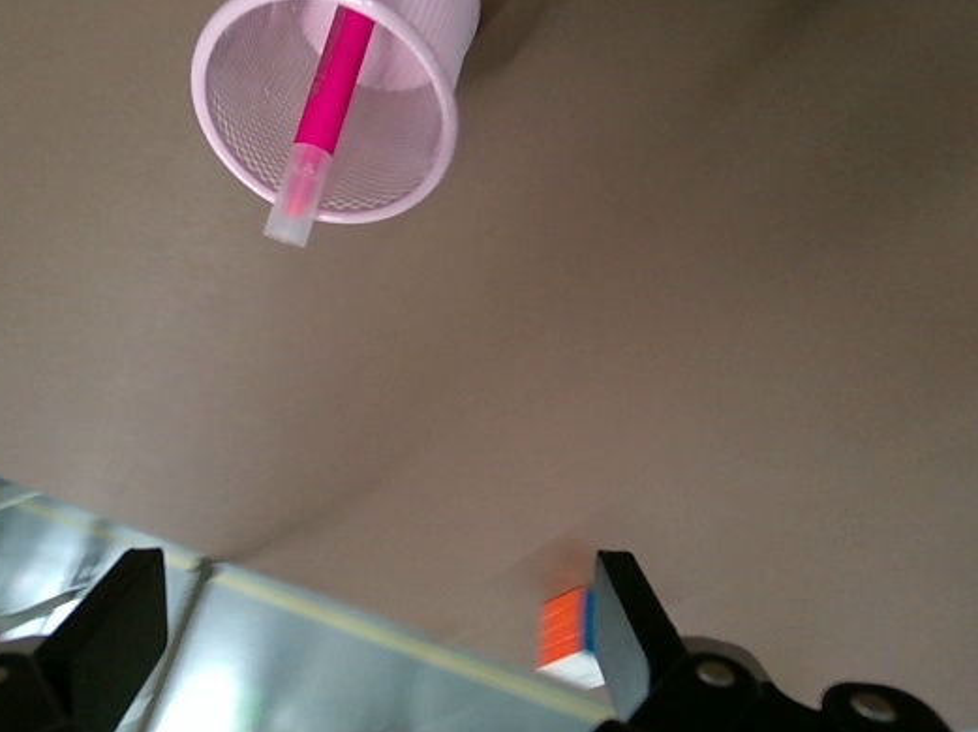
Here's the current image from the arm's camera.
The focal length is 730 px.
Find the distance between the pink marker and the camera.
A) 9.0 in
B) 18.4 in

A)

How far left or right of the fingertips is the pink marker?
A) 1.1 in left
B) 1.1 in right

A)

